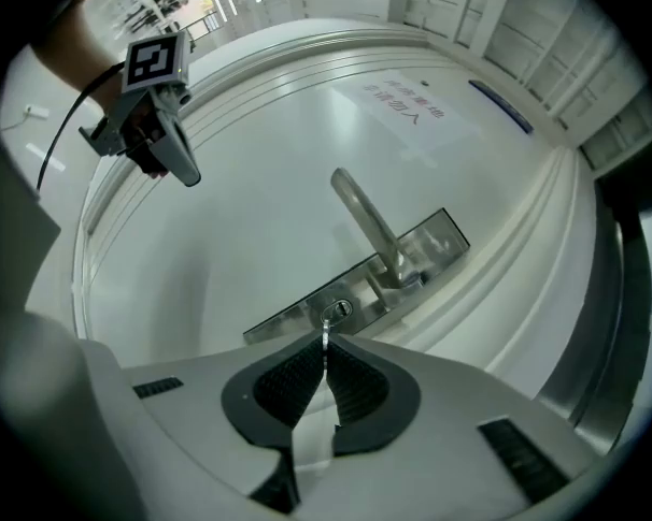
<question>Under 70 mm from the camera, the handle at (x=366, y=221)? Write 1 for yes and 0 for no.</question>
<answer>0</answer>
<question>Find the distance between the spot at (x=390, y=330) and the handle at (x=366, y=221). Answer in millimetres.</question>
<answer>approx. 125 mm</answer>
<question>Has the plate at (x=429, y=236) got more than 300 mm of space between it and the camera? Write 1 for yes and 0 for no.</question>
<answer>0</answer>
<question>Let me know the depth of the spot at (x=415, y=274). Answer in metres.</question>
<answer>approx. 0.136 m</answer>
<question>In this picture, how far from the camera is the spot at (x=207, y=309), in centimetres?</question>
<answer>approx. 21.8 cm</answer>
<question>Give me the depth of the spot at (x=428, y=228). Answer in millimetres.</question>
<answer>approx. 197 mm</answer>
